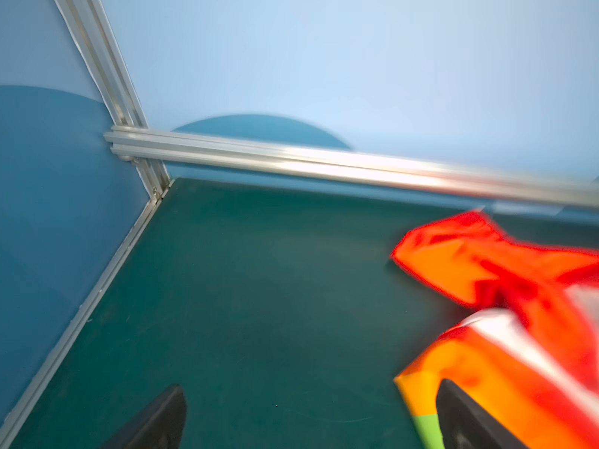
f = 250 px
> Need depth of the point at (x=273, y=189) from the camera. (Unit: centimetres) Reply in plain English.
The point at (x=273, y=189) is at a depth of 44.6 centimetres.
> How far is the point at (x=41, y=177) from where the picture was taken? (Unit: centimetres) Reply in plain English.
The point at (x=41, y=177) appears at a camera distance of 31.9 centimetres.
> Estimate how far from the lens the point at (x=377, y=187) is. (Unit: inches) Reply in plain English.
The point at (x=377, y=187) appears at a camera distance of 17.6 inches.
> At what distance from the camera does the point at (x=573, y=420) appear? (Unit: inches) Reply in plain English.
The camera is separated from the point at (x=573, y=420) by 8.4 inches.
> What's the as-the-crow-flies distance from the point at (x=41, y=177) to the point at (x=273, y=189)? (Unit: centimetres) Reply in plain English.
In the real scene, the point at (x=41, y=177) and the point at (x=273, y=189) are separated by 29.4 centimetres, point to point.
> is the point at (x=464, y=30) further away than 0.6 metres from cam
No.
